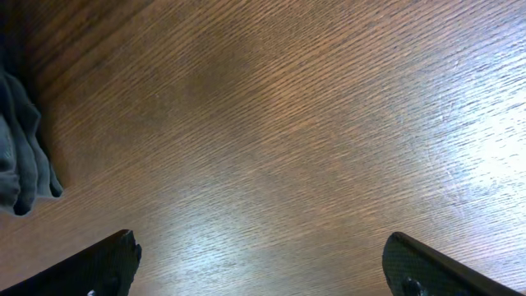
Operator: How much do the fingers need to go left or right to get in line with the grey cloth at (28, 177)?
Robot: 19.4 centimetres to the left.
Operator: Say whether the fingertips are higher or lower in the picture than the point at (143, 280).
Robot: The fingertips are higher in the picture.
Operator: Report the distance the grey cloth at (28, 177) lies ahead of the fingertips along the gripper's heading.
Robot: 11.6 centimetres or so.
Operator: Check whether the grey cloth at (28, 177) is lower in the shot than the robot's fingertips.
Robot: No.
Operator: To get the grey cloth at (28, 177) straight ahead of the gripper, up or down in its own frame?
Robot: It's down.
